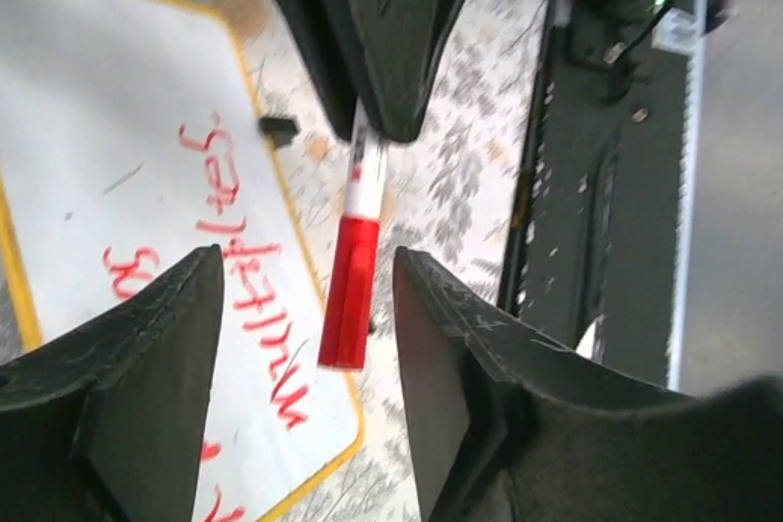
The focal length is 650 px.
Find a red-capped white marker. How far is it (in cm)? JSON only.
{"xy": [346, 331], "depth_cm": 16.7}
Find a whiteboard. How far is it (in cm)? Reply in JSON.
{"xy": [122, 153], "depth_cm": 32.3}
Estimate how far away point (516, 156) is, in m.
0.494
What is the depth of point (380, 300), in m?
0.454
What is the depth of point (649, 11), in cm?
53.1
